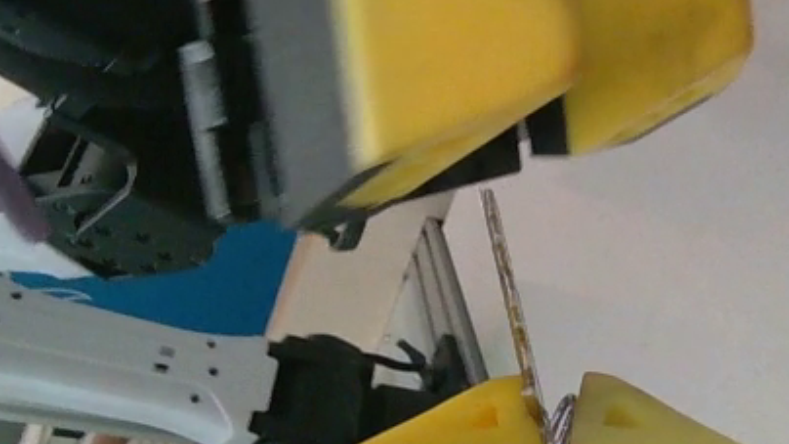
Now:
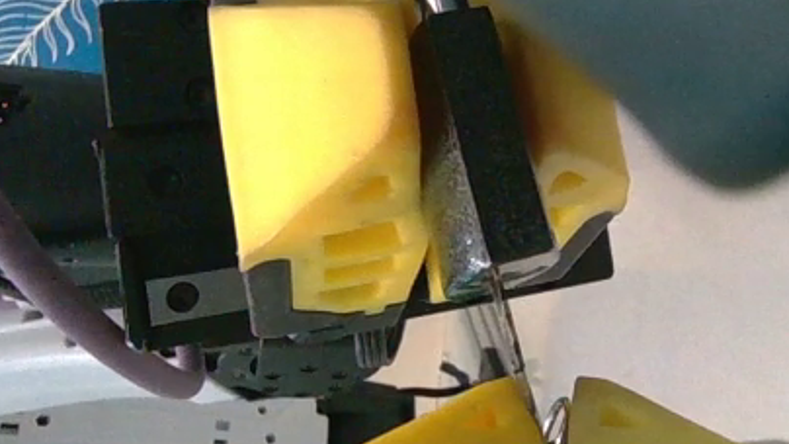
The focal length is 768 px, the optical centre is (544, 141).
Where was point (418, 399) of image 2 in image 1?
[379, 367]
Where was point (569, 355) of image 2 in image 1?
[550, 353]
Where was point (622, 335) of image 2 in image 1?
[623, 341]
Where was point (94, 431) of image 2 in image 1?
[76, 322]
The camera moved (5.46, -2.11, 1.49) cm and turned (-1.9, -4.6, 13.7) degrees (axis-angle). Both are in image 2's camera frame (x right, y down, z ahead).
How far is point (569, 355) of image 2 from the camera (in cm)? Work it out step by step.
Same point in image 1: (550, 353)
Lens distortion: small
Corrected for the turn = (550, 353) rotated by (1.9, 4.6, -13.7) degrees = (658, 313)
Shift in x = 658 − 569 = 89 px
Pixels from centre = 658 − 544 = 114 px
Depth = (focal length × move right − pixels from centre × move ahead) ÷ shift = (768 × 5.46 − 114 × 1.49) ÷ 89 = (4193.28 − 169.86) ÷ 89 = 4023.42 ÷ 89 = 45.2 cm
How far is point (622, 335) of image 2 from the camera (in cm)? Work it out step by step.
Same point in image 1: (623, 341)
Lens distortion: small
Corrected for the turn = (623, 341) rotated by (1.9, 4.6, -13.7) degrees = (727, 285)
Shift in x = 727 − 622 = 105 px
Pixels from centre = 727 − 544 = 183 px
Depth = (focal length × move right − pixels from centre × move ahead) ÷ shift = (768 × 5.46 − 183 × 1.49) ÷ 105 = (4193.28 − 272.67) ÷ 105 = 3920.61 ÷ 105 = 37.3 cm
